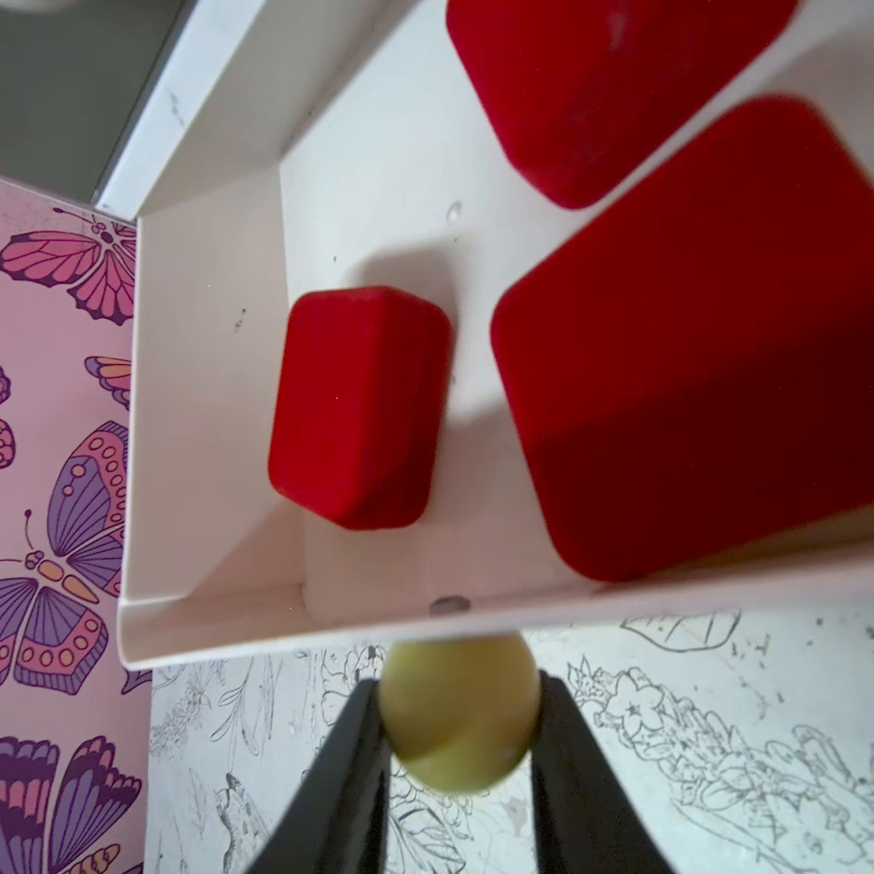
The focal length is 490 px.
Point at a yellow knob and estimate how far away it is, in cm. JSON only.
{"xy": [457, 711], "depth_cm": 7.5}
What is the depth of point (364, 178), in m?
0.17
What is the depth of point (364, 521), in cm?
13.9
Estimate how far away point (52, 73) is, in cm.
11.9
